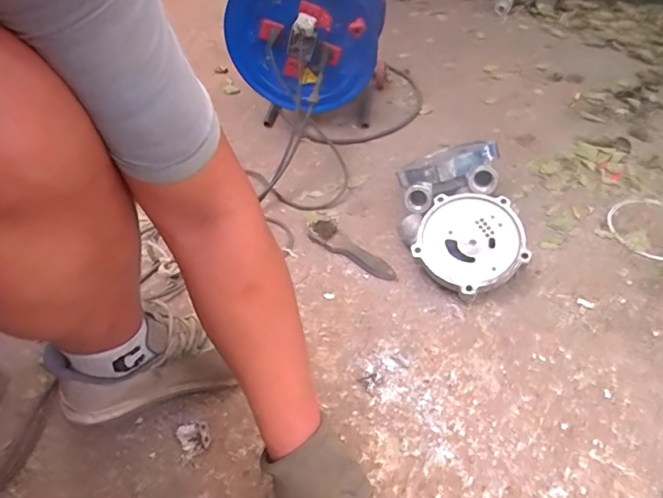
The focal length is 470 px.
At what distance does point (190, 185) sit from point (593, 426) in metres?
0.576

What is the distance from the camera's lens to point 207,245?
0.386 metres

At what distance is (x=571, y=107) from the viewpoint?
41.87 inches

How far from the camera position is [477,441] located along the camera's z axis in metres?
0.596

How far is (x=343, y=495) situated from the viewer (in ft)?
1.442

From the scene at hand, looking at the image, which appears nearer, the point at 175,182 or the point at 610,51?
the point at 175,182

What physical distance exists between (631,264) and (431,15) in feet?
3.626

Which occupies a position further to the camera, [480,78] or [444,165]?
[480,78]

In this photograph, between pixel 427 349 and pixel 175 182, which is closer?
pixel 175 182

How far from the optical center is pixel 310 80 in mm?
1036

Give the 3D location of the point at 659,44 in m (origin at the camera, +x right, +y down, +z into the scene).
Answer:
(0.816, -0.509, 1.144)

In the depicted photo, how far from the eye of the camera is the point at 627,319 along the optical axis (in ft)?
2.269

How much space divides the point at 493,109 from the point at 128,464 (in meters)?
0.999

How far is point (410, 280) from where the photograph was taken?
796 mm

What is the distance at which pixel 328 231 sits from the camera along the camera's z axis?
0.843 meters

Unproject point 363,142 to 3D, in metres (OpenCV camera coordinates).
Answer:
(0.074, -0.238, 1.058)

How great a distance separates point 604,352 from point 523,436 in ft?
0.604

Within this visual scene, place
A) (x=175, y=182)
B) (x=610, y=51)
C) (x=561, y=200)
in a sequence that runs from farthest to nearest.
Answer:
(x=610, y=51)
(x=561, y=200)
(x=175, y=182)

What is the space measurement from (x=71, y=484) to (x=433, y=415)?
47.7 cm

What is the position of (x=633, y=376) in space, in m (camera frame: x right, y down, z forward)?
(0.417, 0.176, 0.636)

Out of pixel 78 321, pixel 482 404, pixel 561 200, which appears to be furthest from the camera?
pixel 561 200

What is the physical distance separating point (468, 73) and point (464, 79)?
0.83 inches

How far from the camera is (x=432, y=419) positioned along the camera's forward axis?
62.5 centimetres
